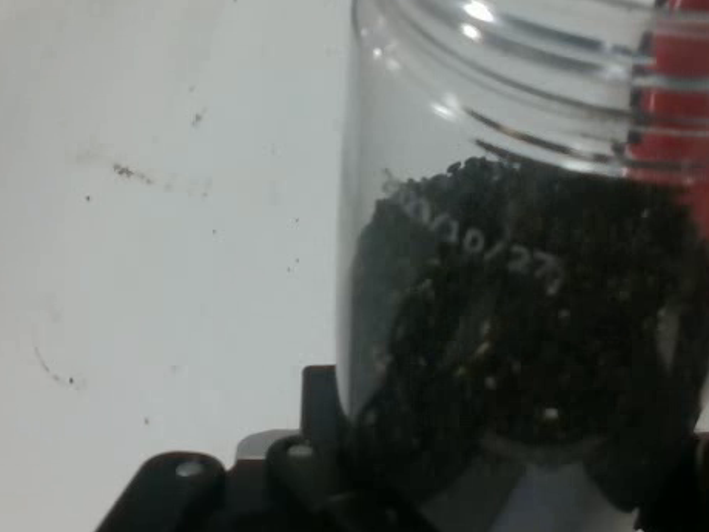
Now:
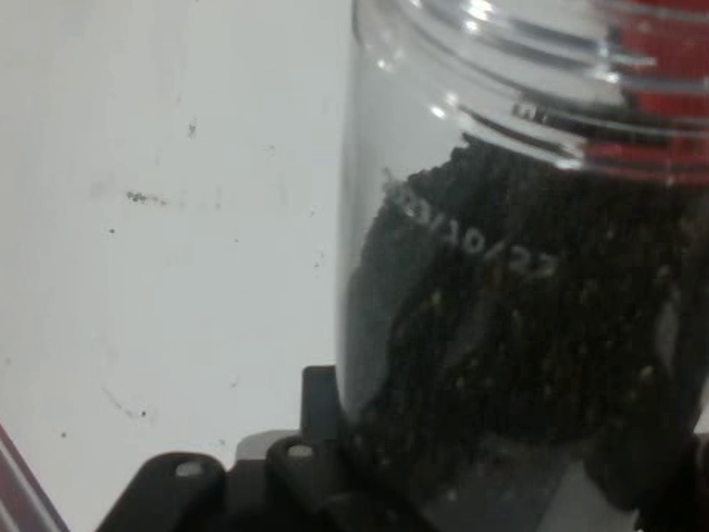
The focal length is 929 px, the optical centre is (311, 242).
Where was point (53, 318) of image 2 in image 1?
[1, 270]
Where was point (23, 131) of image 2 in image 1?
[22, 85]
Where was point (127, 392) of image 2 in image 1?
[60, 356]
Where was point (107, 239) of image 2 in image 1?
[80, 205]
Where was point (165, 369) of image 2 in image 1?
[107, 341]
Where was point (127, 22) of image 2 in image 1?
[159, 6]
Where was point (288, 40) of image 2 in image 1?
[317, 57]
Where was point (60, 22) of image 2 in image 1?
out of view
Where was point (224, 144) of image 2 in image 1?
[227, 139]
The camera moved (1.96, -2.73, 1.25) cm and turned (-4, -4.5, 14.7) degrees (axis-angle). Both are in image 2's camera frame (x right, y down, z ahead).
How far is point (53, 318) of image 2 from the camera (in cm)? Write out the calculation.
Same point in image 1: (1, 270)
Lens distortion: small
With the camera's turn undone = (1, 270) rotated by (4, 4.5, -14.7) degrees = (89, 273)
Shift in y = 273 - 318 = -45 px
Pixels from centre = 273 - 242 = 31 px
Depth = (focal length * move down - pixels from centre * move ahead) / shift = (929 * (-2.73) - 31 * 1.25) / (-45) = (-2536.17 - 38.75) / (-45) = -2574.92 / (-45) = 57.2 cm
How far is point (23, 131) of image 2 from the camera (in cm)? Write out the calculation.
Same point in image 1: (22, 85)
Lens distortion: small
With the camera's turn undone = (22, 85) rotated by (4, 4.5, -14.7) degrees = (59, 91)
Shift in y = 91 - 131 = -40 px
Pixels from centre = 91 - 242 = -151 px
Depth = (focal length * move down - pixels from centre * move ahead) / shift = (929 * (-2.73) - (-151) * 1.25) / (-40) = (-2536.17 - (-188.75)) / (-40) = -2347.42 / (-40) = 58.7 cm
